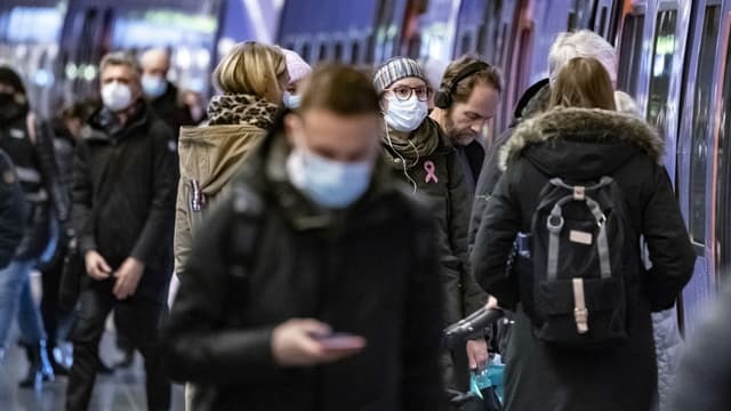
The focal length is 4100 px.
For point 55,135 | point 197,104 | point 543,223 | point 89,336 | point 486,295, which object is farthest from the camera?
point 197,104

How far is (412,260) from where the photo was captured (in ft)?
25.1

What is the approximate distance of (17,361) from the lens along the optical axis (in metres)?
25.0

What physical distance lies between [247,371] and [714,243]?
687 centimetres

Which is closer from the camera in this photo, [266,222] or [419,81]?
[266,222]

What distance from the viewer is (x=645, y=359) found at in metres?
11.1

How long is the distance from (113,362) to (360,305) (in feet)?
57.5

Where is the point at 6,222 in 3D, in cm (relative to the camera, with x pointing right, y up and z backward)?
(-141, -7, -1613)

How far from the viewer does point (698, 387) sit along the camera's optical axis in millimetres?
5564

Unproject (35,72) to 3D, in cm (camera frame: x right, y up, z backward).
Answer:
(-411, 166, -5117)

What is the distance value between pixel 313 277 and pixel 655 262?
361 centimetres

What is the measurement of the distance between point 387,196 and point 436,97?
7.07 meters

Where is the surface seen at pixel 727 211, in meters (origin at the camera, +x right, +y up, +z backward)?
(1.23, -0.02, -13.90)

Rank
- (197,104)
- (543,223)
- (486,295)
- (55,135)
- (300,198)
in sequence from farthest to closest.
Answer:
(197,104) > (55,135) > (486,295) > (543,223) > (300,198)

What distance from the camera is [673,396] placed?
5731 millimetres

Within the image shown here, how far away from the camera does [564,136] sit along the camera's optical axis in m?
11.0

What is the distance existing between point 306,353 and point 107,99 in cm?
1112

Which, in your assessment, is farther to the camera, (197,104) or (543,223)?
(197,104)

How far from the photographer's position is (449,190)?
13.4 meters

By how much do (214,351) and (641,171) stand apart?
368cm

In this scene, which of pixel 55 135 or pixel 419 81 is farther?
pixel 55 135

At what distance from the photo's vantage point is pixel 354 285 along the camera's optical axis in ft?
24.4

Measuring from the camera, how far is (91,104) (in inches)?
1079
